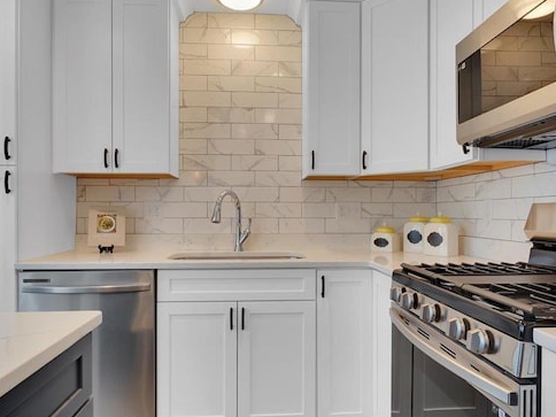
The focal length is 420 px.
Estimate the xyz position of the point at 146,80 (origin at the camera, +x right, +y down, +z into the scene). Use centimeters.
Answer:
(-73, -70, 235)

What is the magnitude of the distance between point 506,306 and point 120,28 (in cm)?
230

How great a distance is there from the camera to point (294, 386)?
2.06 metres

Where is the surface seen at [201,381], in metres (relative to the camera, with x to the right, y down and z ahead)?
(-0.37, 0.84, 2.03)

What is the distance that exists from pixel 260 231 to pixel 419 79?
129 cm

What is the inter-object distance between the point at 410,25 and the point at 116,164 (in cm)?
174

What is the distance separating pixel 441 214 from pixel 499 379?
1.78 m

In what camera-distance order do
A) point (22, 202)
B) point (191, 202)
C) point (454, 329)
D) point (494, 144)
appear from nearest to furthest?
point (454, 329)
point (494, 144)
point (22, 202)
point (191, 202)

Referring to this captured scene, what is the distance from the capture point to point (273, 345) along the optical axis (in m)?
2.05

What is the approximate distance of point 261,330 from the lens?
205 cm

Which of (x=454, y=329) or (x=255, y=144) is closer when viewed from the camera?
(x=454, y=329)

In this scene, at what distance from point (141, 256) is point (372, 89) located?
1554mm

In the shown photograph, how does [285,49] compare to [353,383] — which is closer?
[353,383]

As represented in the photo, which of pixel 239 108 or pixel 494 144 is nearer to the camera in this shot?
pixel 494 144

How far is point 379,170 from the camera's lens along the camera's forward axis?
7.56 ft

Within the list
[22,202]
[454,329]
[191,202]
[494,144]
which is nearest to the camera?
[454,329]

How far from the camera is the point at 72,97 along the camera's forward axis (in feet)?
7.62

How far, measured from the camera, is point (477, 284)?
49.5 inches

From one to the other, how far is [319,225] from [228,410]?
1.21m

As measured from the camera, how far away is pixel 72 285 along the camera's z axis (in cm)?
200

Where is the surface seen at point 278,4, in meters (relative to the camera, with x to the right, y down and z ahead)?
(0.01, -1.26, 2.59)

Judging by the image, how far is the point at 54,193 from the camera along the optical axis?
2.38 m

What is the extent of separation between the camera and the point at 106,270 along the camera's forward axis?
6.59ft
